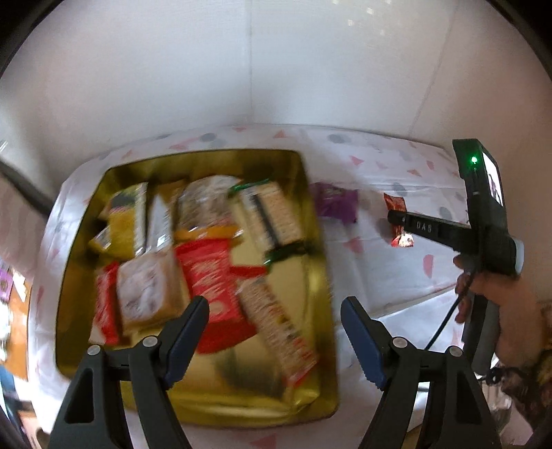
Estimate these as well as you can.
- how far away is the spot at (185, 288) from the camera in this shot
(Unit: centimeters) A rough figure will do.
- 20 centimeters
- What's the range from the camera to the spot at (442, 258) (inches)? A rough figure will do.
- 10 inches
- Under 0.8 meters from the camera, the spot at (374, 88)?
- Yep
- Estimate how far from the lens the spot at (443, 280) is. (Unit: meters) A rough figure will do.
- 0.23 meters
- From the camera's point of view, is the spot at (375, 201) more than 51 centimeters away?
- Nope
